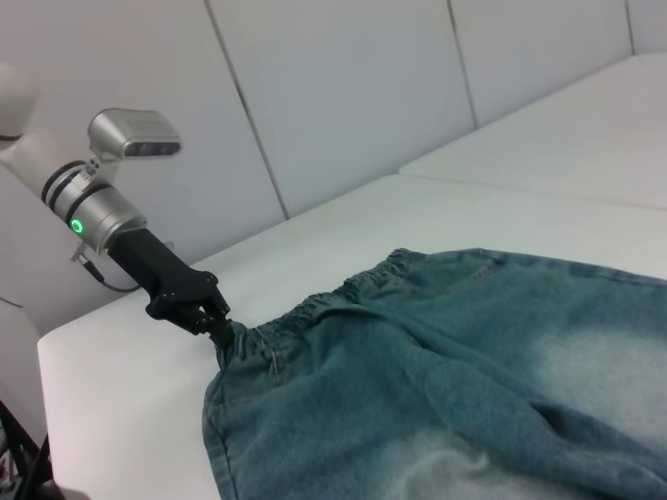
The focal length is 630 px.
the camera and the spot at <585, 381> more than 21 centimeters apart? True or false? -> True.
How far does the camera sit from the spot at <335, 80>? -> Depth: 98.5 centimeters.
Need depth of the spot at <603, 382> from the camera. -> Its depth is about 41.3 centimeters.
How much distance separates the camera from the spot at <509, 125>? -> 107.7 centimeters, roughly.
Need the closer of the spot at <594, 73> and the spot at <618, 219> to the camera. -> Going with the spot at <618, 219>.
Checking: how far is the spot at <452, 274> from my camera right now? -> The camera is 61.5 centimeters from the spot at <452, 274>.
